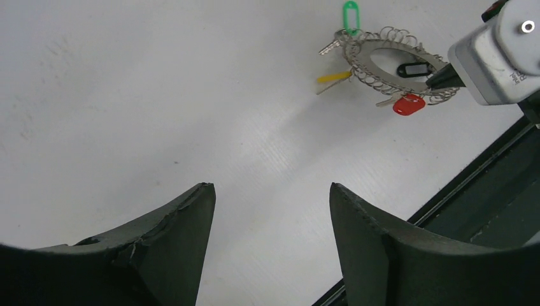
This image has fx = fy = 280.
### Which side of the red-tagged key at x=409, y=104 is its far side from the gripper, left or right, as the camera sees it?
Right.

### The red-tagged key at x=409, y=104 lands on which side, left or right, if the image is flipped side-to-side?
Left.

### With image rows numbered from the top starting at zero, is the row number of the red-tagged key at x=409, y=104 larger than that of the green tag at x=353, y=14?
Yes.

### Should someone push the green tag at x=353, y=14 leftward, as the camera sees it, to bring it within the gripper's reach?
Yes.

